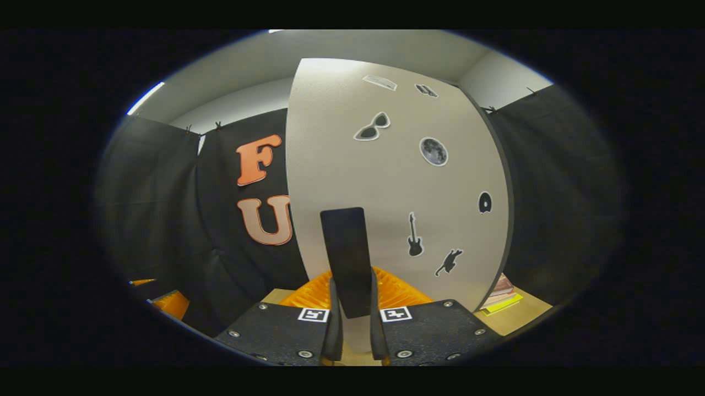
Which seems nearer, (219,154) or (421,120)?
(421,120)

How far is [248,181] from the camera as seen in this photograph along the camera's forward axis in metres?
0.82

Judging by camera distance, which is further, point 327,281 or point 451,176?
point 451,176

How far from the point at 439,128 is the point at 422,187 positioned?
0.09 m

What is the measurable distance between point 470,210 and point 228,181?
1.09m

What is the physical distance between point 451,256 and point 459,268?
29 millimetres

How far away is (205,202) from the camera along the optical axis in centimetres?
77.0

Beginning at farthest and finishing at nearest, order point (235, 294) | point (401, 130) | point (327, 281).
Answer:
point (235, 294) > point (401, 130) > point (327, 281)

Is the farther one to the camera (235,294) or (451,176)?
(235,294)

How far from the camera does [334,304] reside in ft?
0.27

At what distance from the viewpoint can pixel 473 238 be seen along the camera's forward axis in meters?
0.19

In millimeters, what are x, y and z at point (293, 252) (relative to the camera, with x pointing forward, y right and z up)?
(841, -313, -294)

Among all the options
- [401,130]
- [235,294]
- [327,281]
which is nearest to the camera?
[327,281]

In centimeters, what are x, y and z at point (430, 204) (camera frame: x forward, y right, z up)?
(17.9, 8.4, -0.2)

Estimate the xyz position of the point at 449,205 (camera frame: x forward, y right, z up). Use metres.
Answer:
(0.180, 0.110, -0.004)

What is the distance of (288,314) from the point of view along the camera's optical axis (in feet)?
0.21

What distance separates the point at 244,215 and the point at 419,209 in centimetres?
92.2

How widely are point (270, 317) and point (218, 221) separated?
1062 millimetres

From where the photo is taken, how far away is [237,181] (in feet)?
2.68

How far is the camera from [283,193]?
82.0cm

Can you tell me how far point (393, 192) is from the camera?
170 mm

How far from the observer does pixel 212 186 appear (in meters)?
0.80

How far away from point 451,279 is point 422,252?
7.2cm
